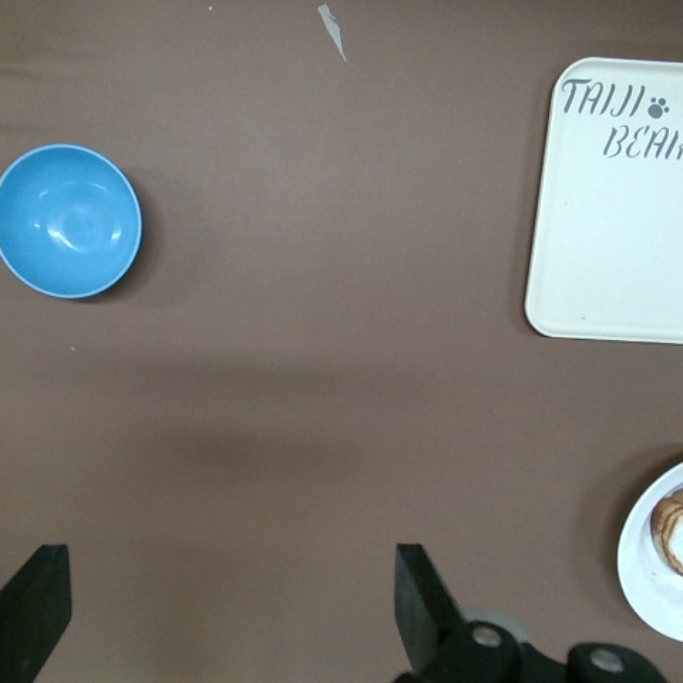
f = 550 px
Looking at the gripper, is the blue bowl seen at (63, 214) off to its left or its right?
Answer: left
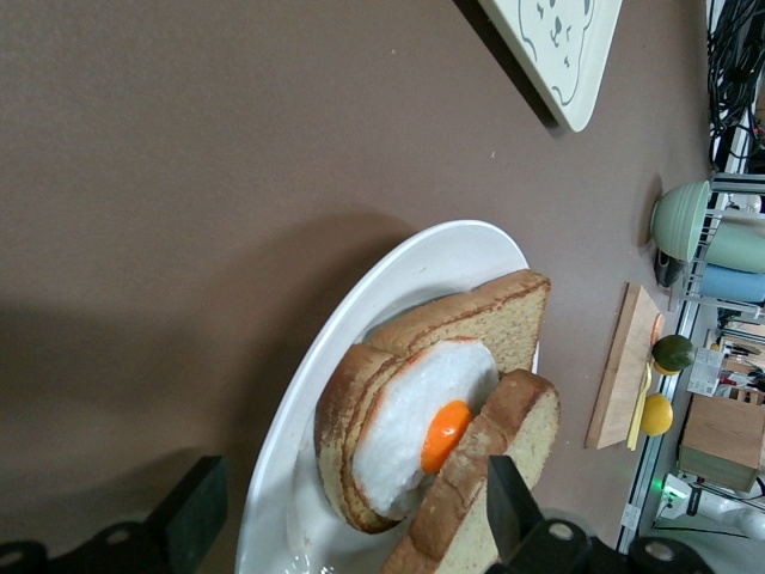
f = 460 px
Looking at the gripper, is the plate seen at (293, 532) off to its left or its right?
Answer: left
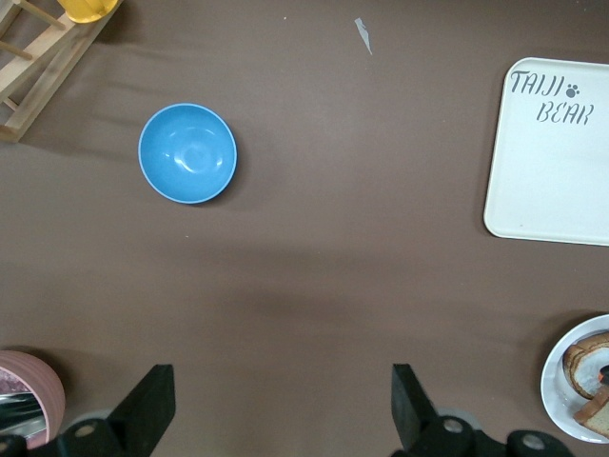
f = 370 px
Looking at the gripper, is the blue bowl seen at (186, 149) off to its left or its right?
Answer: left
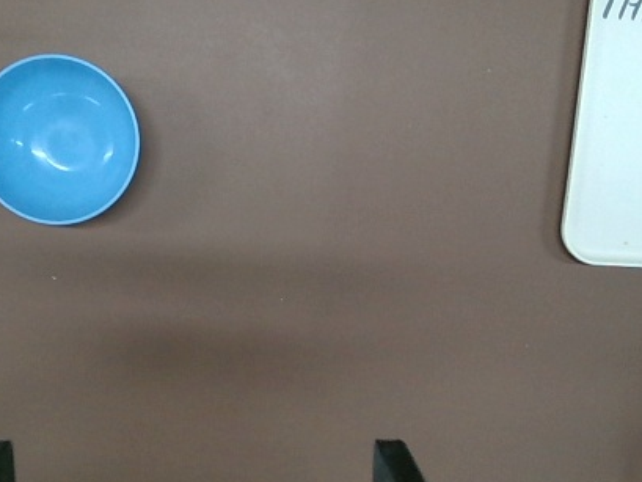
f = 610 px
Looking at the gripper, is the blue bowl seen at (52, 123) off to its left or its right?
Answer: left
